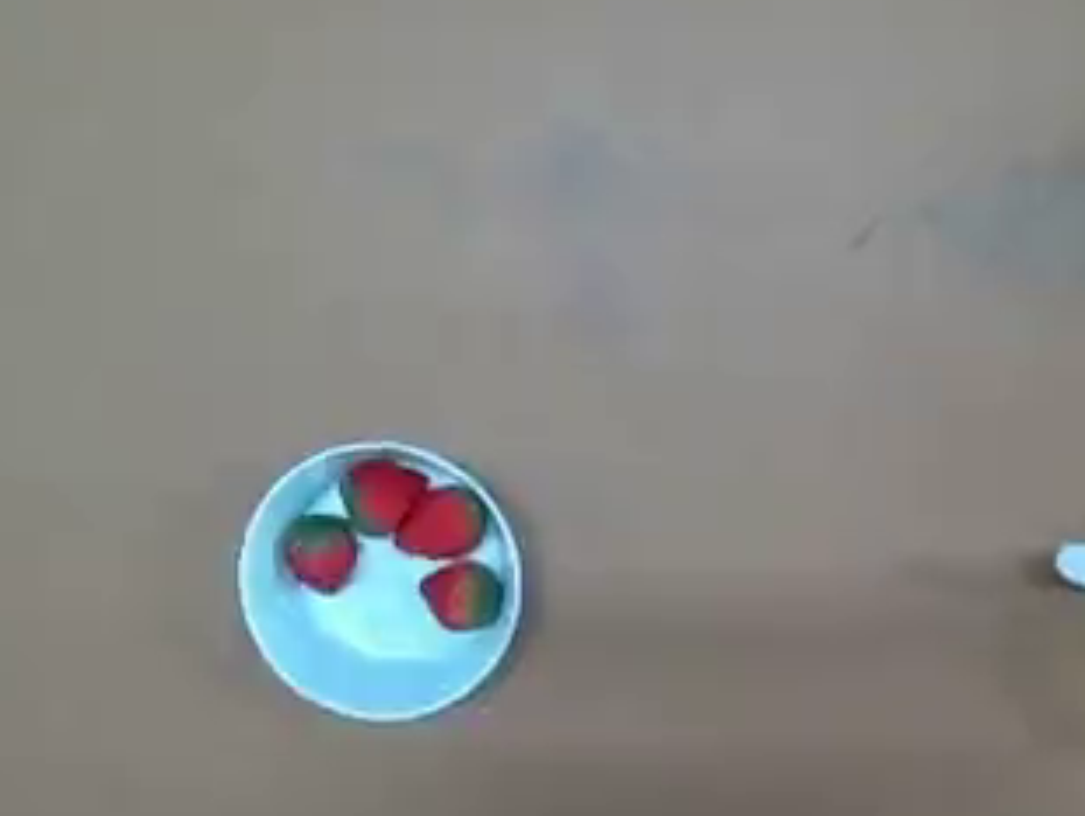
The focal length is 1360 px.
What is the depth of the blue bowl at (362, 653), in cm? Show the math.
Physical size ≈ 11.9 cm
Opposite edges: (239, 581), (519, 581)
Size in the image = 519 - 239 = 280 px
Depth = focal length * physical size / size in the image = 1360 * 11.9 / 280 = 57.8 cm
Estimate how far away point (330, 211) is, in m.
0.60
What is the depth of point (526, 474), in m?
0.61
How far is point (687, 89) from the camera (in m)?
0.59
